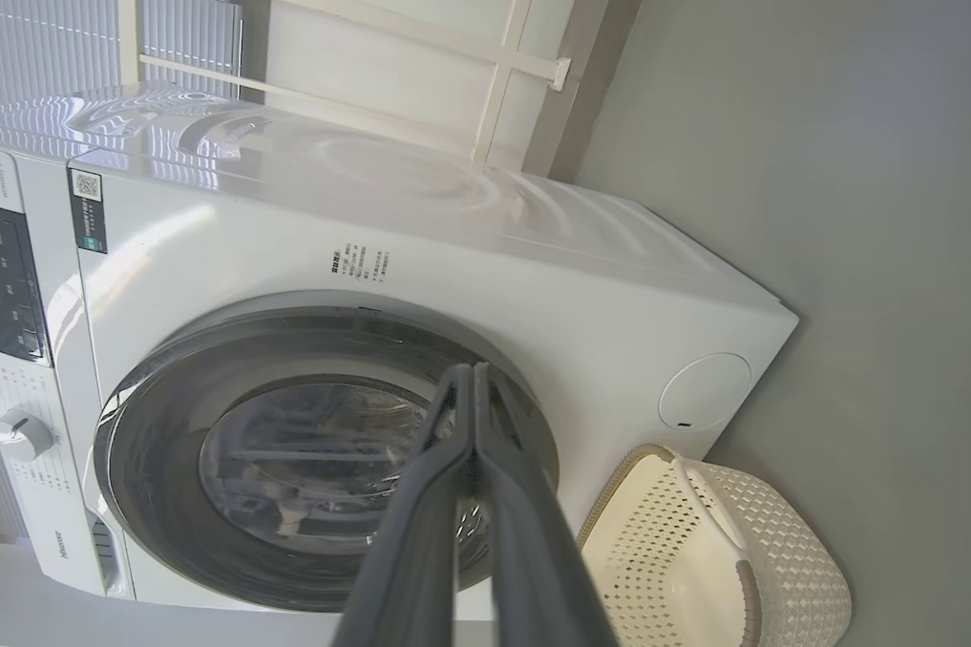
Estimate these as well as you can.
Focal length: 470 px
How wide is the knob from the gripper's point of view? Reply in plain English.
The physical width of the knob comes out to 4.3 centimeters.

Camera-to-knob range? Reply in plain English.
Relative to the camera, the knob sits at a depth of 40.7 centimeters.

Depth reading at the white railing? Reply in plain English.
Along the camera's viewing axis, the white railing is 106.9 centimeters out.

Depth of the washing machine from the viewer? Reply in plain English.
The camera is separated from the washing machine by 38.8 centimeters.

